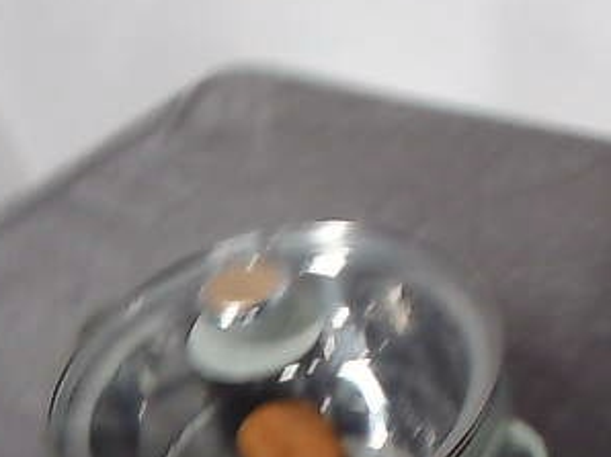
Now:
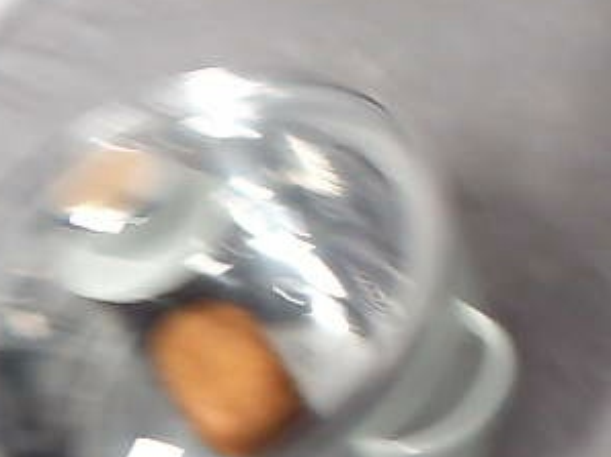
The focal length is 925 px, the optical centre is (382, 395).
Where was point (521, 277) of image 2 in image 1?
[541, 421]
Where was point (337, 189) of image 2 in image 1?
[406, 326]
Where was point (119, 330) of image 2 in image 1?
[197, 417]
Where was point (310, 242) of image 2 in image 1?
[373, 368]
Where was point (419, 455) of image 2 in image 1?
out of view
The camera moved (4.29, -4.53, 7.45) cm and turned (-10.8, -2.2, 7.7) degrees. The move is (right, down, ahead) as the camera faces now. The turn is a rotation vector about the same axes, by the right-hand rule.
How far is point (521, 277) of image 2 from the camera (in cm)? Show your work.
Match in image 1: (541, 421)
Lens distortion: small
Without the rotation = (541, 421) rotated by (10.8, 2.2, -7.7) degrees = (571, 221)
Shift in y = 221 - 277 = -56 px
Pixels from centre = 221 - 395 = -174 px
Depth = (focal length * move down - pixels from centre * move ahead) / shift = (925 * (-4.53) - (-174) * 7.45) / (-56) = (-4190.25 - (-1296.3)) / (-56) = -2893.95 / (-56) = 51.7 cm
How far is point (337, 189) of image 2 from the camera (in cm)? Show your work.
Match in image 1: (406, 326)
Lens distortion: small
Without the rotation = (406, 326) rotated by (10.8, 2.2, -7.7) degrees = (421, 141)
Shift in x = 421 - 337 = 84 px
Pixels from centre = 421 - 382 = 39 px
Depth = (focal length * move right - pixels from centre * move ahead) / shift = (925 * 4.29 - 39 * 7.45) / 84 = (3968.25 - 290.55) / 84 = 3677.7 / 84 = 43.8 cm
